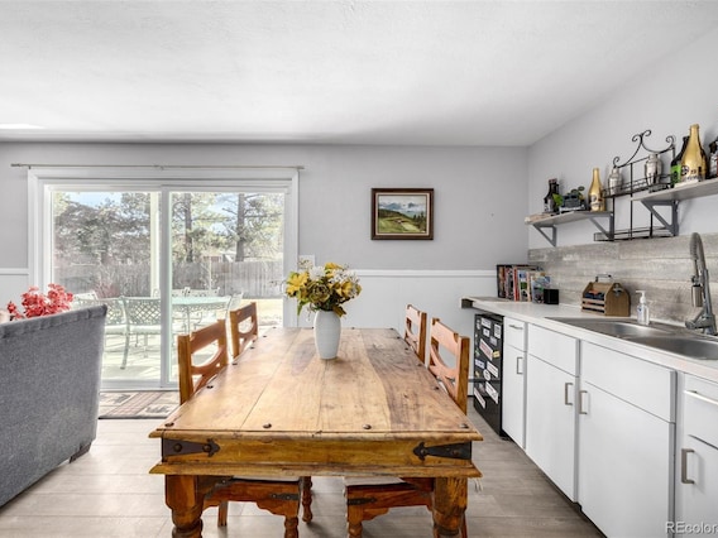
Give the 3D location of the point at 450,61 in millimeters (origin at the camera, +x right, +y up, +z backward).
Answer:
(504, 1151, -2192)

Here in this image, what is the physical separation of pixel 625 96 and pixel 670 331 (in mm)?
1514

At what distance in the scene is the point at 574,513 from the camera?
2.04 metres

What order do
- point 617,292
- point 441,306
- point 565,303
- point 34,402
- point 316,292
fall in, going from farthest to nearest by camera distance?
point 441,306 > point 565,303 > point 617,292 > point 34,402 > point 316,292

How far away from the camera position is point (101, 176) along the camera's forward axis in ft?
11.8

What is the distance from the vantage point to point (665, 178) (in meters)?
2.18

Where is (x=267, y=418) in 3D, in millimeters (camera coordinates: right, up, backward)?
(-255, -414, -1074)

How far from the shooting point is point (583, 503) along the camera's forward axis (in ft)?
6.30

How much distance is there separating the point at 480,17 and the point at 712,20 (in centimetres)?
107

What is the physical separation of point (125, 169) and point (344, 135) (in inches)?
82.4

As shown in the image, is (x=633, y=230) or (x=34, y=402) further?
(x=633, y=230)

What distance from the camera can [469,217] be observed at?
3.80 m

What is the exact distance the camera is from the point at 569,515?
2018mm

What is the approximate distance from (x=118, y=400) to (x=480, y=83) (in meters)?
3.84

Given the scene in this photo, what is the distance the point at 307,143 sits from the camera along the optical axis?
3.66 meters

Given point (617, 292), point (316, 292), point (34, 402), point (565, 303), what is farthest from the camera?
point (565, 303)

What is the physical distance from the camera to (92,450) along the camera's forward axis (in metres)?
2.55

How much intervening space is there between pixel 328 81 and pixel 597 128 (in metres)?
1.90

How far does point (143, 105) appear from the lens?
275 centimetres

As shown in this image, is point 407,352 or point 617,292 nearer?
point 407,352

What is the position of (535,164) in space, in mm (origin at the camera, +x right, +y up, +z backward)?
(1629, 967, -3707)

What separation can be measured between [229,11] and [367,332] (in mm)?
1788

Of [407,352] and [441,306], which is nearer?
[407,352]
